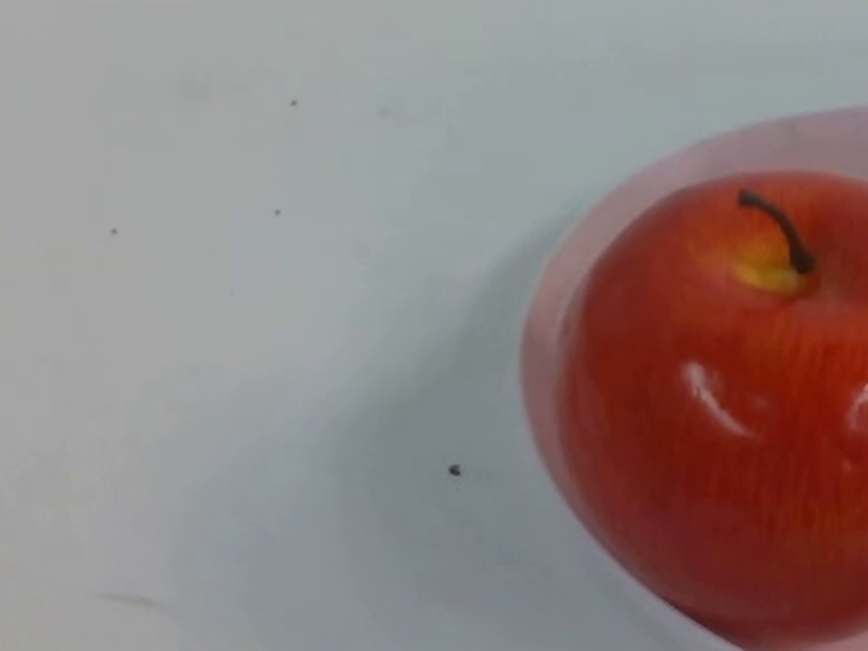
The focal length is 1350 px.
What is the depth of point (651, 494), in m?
0.21
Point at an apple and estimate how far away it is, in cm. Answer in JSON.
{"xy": [792, 382], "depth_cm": 20.1}
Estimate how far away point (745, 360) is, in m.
0.20
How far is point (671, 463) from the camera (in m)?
0.21
